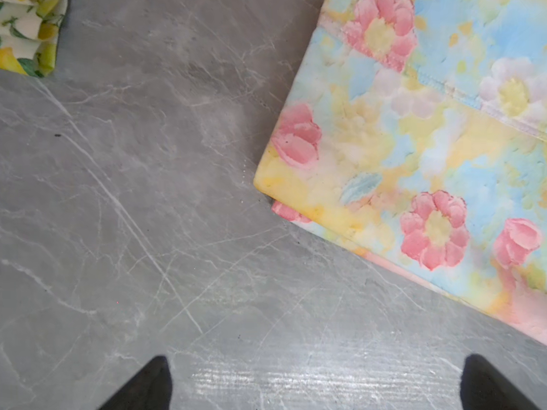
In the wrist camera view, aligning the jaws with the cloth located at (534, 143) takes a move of 138 mm right and 17 mm up.
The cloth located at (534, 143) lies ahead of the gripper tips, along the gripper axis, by 139 mm.
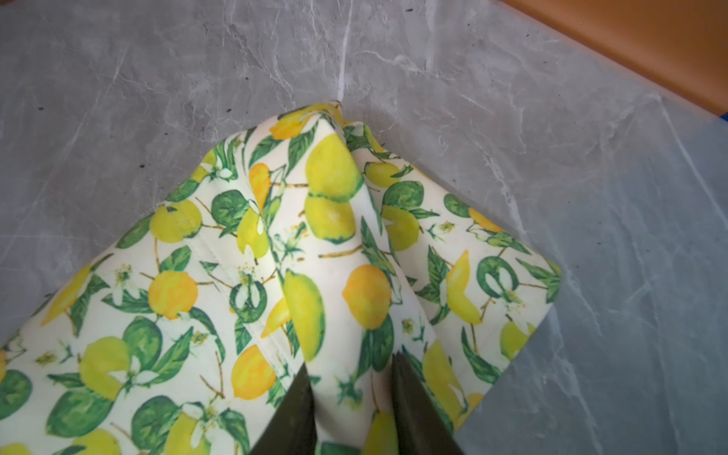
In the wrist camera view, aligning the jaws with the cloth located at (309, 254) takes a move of 17 mm left and 39 mm up.
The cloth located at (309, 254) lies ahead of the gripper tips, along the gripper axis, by 12 mm.
